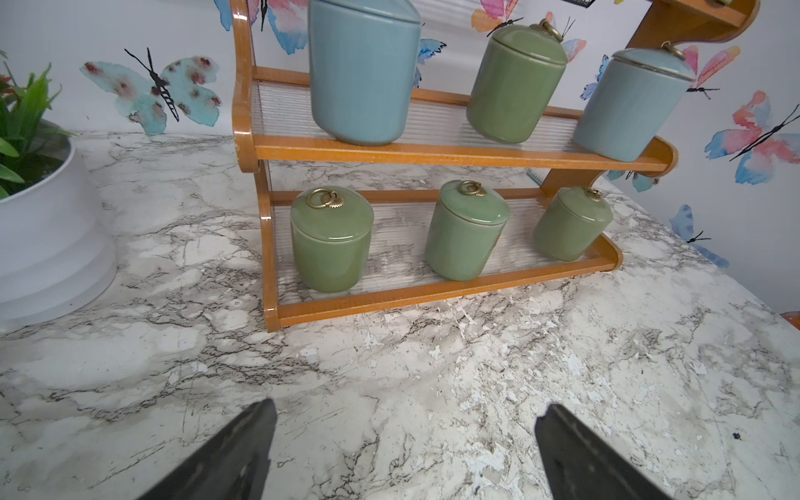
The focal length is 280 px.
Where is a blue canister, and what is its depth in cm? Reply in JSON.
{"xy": [362, 33], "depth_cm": 16.5}
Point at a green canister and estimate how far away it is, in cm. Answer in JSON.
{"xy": [331, 216], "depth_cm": 24.3}
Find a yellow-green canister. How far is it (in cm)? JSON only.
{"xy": [579, 214], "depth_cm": 35.9}
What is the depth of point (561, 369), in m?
0.312
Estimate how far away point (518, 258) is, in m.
0.414
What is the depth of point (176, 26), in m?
0.358
